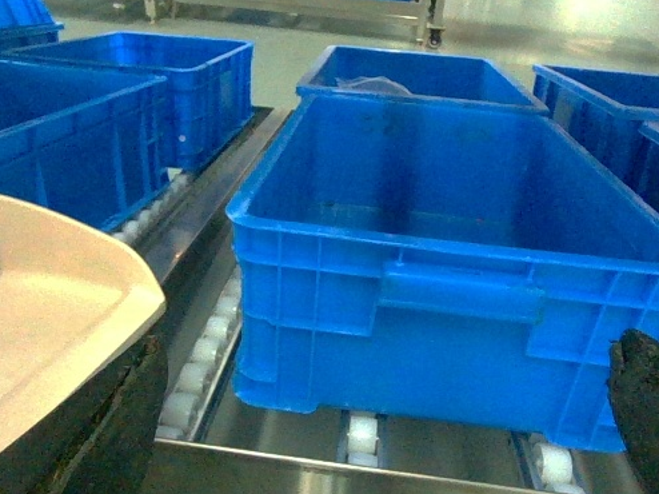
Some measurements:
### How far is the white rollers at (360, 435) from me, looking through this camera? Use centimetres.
About 41.7 centimetres.

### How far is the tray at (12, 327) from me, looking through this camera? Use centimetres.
About 28.4 centimetres.

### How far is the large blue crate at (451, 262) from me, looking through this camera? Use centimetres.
About 34.2 centimetres.

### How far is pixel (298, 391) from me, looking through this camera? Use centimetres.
About 41.4 centimetres.

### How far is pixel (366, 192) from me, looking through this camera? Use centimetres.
About 78.0 centimetres.

